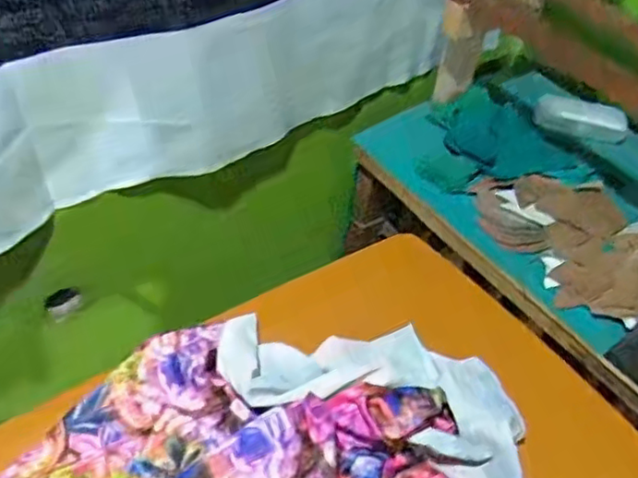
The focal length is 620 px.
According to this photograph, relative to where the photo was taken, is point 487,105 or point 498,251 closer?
point 498,251

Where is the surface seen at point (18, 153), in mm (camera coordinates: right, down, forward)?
(-356, -101, 745)

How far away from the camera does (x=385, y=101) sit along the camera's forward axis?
1145mm

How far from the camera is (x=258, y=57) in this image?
34.75 inches

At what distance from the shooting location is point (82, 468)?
0.515 meters

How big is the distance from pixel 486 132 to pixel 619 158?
250 mm

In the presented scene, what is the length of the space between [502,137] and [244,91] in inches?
16.43

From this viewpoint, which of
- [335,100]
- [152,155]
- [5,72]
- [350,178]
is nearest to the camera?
[5,72]

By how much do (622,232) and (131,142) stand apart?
713 mm

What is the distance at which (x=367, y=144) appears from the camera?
1.019m

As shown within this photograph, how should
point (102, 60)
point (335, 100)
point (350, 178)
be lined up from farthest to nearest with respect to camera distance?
1. point (350, 178)
2. point (335, 100)
3. point (102, 60)

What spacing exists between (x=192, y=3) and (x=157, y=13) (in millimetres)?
42

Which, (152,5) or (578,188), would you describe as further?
(578,188)

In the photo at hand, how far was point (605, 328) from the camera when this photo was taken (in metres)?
0.801

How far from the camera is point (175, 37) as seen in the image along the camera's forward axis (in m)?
0.779

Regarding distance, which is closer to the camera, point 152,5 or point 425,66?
point 152,5

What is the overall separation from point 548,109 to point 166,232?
28.39 inches

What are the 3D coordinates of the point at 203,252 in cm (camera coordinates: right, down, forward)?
(-20.3, 2.4, 110.0)

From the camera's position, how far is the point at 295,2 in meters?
0.857

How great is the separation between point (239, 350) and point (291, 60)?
19.41 inches

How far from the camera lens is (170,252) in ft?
3.554

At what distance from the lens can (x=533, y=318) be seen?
860 millimetres

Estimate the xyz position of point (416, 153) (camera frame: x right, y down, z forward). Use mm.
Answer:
(157, -137, 999)
